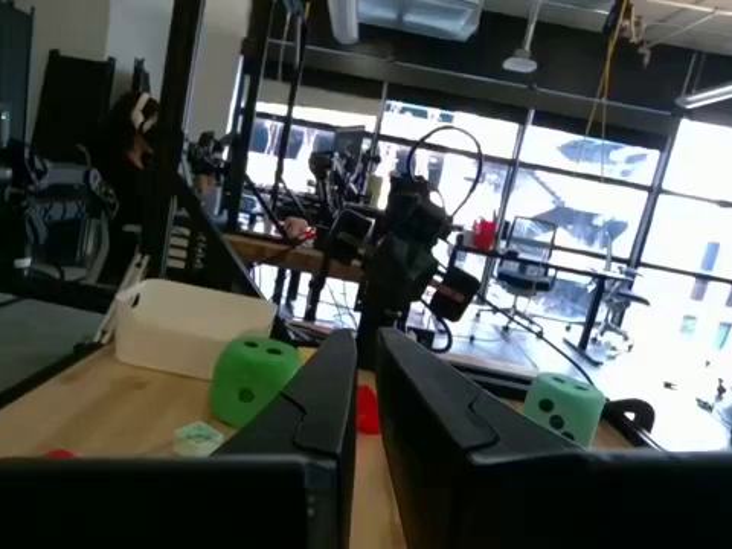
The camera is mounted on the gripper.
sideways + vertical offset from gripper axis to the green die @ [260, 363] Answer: Move the gripper 8.2 centimetres to the left and 21.1 centimetres down.
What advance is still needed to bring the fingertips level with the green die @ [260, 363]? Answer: It's 35.0 centimetres.
